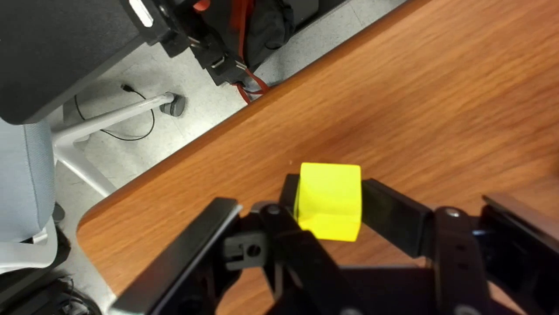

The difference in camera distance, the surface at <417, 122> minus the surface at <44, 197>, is -403 millimeters.
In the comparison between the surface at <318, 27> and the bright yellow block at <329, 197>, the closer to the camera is the bright yellow block at <329, 197>.
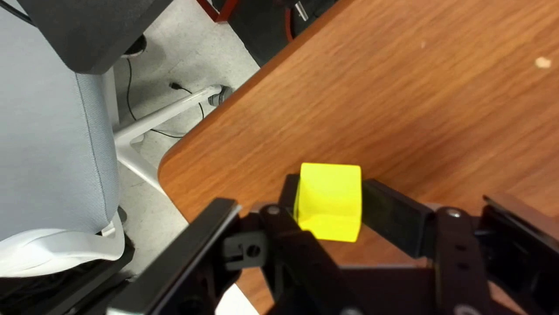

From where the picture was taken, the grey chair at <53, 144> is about 564 millimeters away.
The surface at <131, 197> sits 1087 millimeters from the camera.
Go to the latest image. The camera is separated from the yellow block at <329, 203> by 143 millimeters.
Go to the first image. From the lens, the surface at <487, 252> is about 106 millimeters away.
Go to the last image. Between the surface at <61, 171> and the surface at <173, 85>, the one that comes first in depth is the surface at <61, 171>.
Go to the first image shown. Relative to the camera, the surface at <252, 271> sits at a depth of 119 millimeters.
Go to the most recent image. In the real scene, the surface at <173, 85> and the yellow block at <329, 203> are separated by 928 millimeters, point to point.
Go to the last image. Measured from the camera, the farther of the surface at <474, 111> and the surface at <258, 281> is the surface at <258, 281>.
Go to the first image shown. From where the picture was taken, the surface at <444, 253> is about 91 millimeters away.
